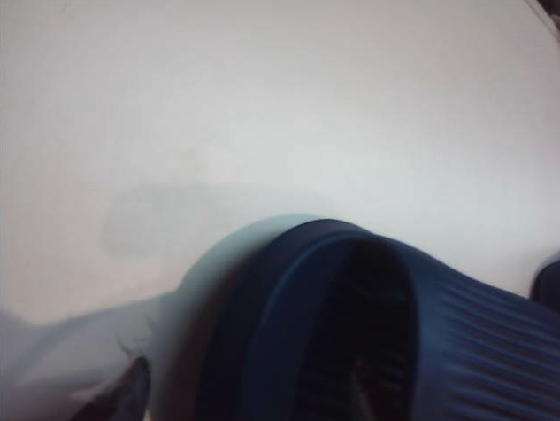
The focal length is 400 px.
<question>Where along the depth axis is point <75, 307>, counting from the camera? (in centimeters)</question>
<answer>12 cm</answer>
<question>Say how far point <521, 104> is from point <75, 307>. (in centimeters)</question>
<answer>36 cm</answer>
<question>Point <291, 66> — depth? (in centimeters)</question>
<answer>18 cm</answer>
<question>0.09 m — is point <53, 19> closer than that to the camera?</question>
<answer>no</answer>
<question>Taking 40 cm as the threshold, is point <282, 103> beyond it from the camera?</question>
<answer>no</answer>
